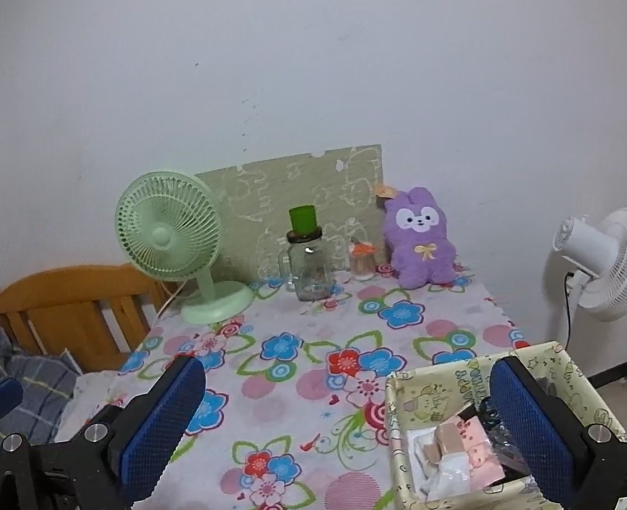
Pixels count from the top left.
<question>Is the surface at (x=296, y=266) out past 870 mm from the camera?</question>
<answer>no</answer>
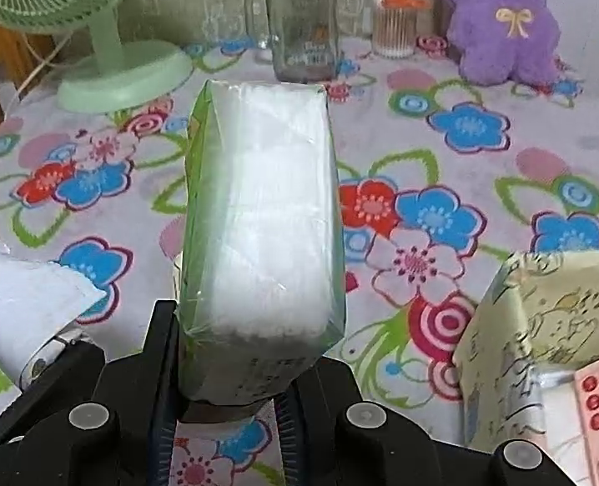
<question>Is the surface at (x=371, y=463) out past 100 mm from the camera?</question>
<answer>no</answer>
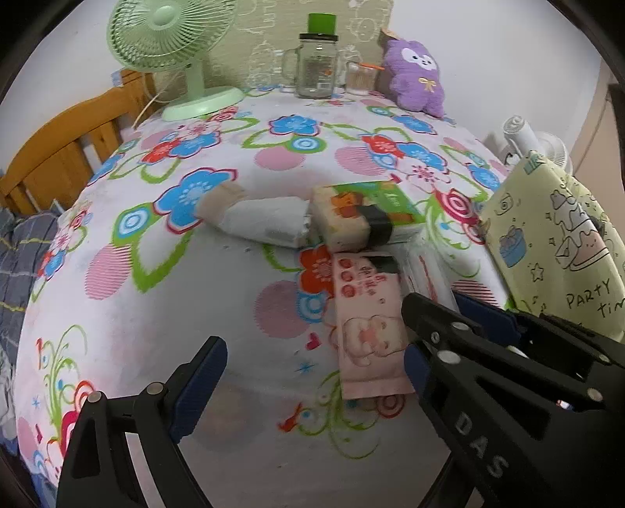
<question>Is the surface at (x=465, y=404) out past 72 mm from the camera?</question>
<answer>no</answer>
